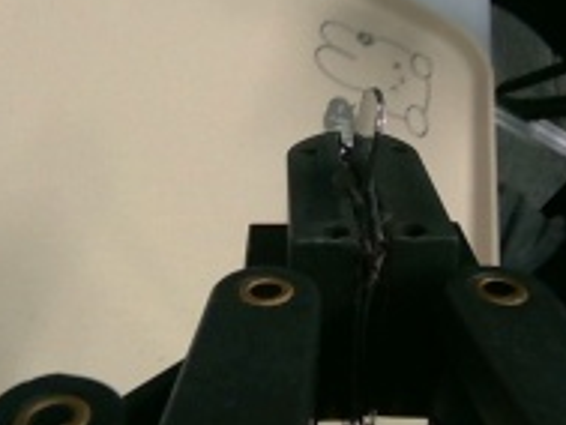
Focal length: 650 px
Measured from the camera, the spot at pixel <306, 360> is 6.3cm away.
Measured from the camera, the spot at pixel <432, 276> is 8.1cm away.
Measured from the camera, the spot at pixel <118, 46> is 28.6cm away.
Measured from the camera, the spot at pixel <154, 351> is 22.5cm away.
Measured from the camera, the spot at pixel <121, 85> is 27.6cm away.
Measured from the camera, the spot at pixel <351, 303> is 8.3cm away.
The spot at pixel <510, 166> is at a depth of 141.3cm.
